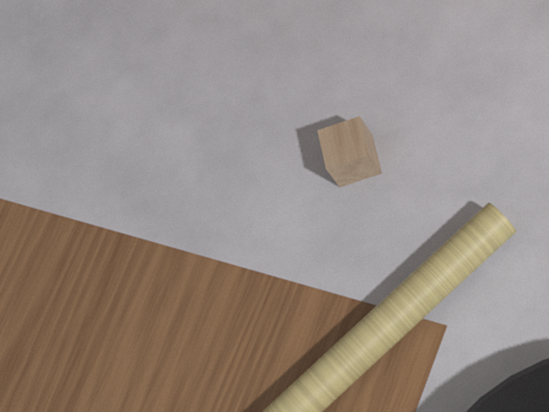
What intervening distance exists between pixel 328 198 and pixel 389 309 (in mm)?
107

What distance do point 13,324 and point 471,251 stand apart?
0.327m

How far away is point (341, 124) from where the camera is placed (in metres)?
1.001

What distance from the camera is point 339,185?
1.015 meters

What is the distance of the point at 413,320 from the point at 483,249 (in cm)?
6.1

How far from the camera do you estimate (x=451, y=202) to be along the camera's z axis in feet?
3.233

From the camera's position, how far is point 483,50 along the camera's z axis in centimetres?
102.1

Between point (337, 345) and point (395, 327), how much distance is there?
37mm

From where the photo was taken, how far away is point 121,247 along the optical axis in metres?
1.056

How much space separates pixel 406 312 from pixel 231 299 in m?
0.130

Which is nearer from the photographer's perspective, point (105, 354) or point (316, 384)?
point (316, 384)

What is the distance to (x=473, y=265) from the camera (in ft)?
3.100

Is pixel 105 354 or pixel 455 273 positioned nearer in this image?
pixel 455 273

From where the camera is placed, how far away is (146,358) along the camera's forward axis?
3.332 feet

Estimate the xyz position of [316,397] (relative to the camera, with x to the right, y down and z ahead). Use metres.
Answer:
(0.025, 0.117, 0.939)

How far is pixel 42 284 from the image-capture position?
1.066m

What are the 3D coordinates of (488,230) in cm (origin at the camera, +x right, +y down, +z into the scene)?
(13.0, 1.5, 94.1)

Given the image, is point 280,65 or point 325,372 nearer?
point 325,372

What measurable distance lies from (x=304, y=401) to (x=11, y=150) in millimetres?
321

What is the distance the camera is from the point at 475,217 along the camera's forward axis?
3.112ft

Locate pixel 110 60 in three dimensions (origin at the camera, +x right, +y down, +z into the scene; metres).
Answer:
(-0.120, -0.106, 1.124)
